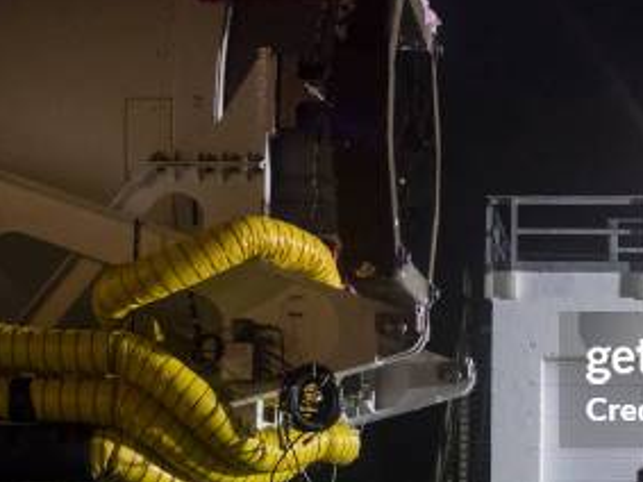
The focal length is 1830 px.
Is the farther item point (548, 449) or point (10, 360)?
point (548, 449)

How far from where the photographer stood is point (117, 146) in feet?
23.1

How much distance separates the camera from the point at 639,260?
24.3m

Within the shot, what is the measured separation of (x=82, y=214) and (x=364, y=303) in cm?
111

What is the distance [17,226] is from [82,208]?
27 cm

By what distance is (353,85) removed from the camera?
6.59m

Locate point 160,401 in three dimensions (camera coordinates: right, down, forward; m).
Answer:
(-0.55, 0.55, 6.34)

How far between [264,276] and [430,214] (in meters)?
1.05

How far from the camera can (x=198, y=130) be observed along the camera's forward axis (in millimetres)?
7004

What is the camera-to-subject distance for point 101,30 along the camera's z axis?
7036 millimetres

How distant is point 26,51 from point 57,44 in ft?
0.42

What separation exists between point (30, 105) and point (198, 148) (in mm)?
667

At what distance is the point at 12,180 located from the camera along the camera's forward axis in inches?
272

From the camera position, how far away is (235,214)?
6970 mm

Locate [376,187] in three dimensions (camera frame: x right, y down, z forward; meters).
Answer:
(0.20, -0.19, 6.60)

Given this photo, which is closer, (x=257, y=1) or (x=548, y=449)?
(x=257, y=1)

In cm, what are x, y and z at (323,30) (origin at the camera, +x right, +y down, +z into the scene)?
(1, -79, 687)

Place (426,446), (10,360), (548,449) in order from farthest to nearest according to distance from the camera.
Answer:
1. (426,446)
2. (548,449)
3. (10,360)

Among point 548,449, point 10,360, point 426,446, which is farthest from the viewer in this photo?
point 426,446

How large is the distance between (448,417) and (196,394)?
18.9 metres

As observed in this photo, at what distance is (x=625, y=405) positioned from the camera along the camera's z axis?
23.4 meters

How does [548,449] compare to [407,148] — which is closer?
[407,148]

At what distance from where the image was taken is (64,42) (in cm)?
705
